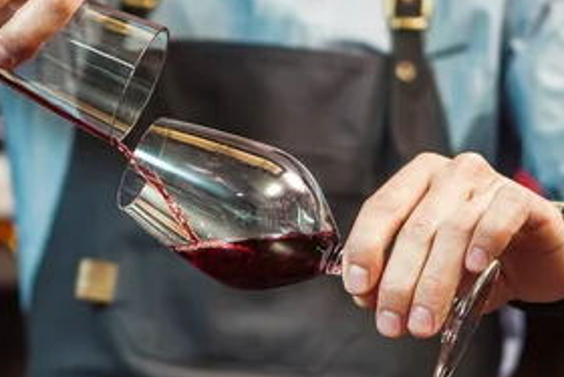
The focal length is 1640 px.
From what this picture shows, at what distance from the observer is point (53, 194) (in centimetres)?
152

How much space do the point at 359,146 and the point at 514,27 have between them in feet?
0.60

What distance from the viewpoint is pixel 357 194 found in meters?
1.50

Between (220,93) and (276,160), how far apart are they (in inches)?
22.9

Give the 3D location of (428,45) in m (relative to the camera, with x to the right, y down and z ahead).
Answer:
(0.14, -0.13, 1.53)

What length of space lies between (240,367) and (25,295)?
0.25 meters

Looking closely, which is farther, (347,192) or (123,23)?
(347,192)

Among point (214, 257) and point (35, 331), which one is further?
point (35, 331)

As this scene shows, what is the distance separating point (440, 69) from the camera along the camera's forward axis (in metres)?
1.53

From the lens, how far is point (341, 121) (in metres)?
1.51

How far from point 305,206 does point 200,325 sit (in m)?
0.56

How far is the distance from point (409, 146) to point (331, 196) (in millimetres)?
86

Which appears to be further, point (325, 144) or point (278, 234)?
point (325, 144)

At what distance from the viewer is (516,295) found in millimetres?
1084

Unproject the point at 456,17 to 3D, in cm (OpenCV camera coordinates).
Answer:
(16, -16, 154)

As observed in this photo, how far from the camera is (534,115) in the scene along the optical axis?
1.46 meters

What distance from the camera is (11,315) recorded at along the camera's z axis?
7.48 feet

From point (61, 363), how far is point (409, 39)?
17.3 inches

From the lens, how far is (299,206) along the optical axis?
0.92 metres

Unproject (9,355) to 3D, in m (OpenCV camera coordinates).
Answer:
(-0.38, 0.23, 2.28)

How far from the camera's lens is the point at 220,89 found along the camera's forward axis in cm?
150
